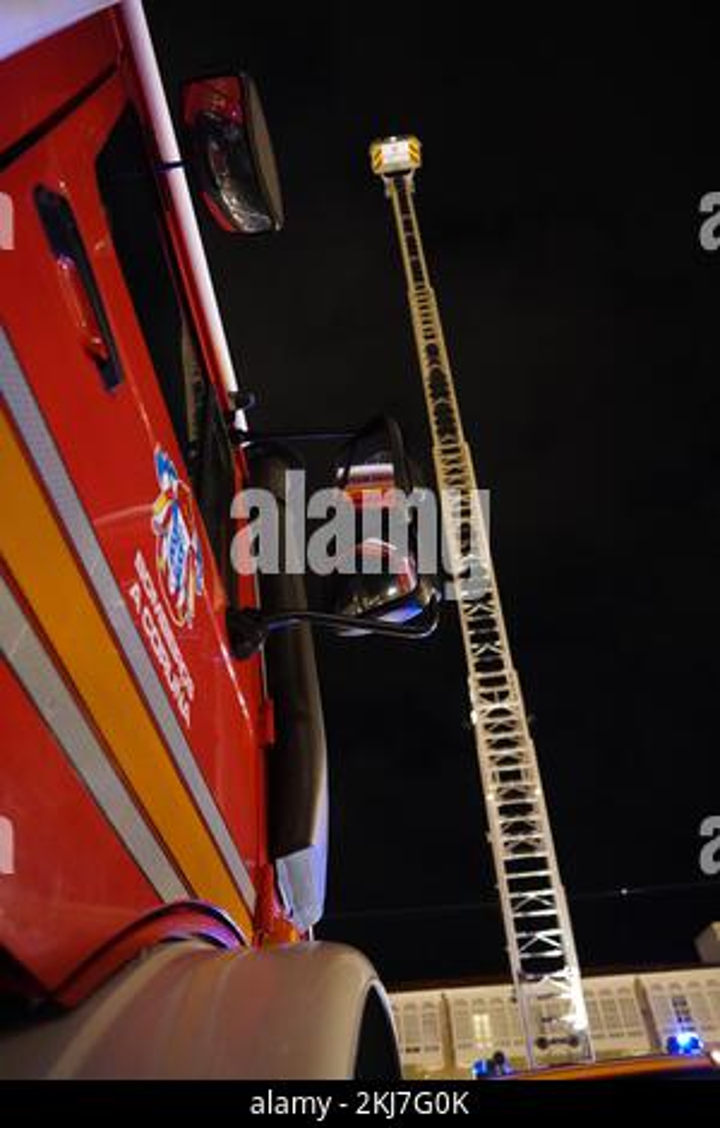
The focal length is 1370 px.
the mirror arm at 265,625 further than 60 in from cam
yes
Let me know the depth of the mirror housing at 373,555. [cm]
253.3 cm
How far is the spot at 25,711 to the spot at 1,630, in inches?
4.4 in
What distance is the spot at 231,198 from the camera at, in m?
2.407 m
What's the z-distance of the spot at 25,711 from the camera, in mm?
1717 mm
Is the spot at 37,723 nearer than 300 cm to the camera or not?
yes
